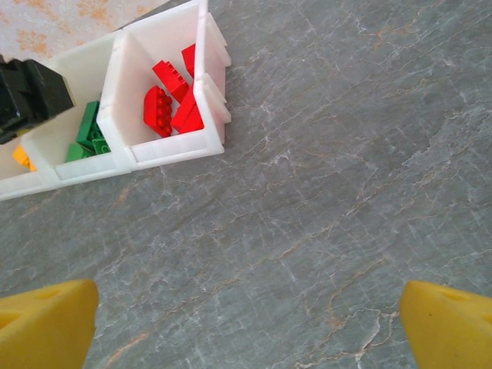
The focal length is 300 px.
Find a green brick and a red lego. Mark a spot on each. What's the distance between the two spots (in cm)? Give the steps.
Green brick: at (78, 153), depth ≈ 38.5 cm
Red lego: at (164, 69), depth ≈ 38.3 cm
Gap in the image plane ≈ 15.6 cm
Depth gap = 38.5 - 38.3 = 0.2 cm
Straight-line distance = √(gap in the image plane² + depth gap²) = √(15.6² + 0.2²) = 15.6 cm
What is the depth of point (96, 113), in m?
0.41
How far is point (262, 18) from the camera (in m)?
0.41
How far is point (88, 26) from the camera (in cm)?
55.0
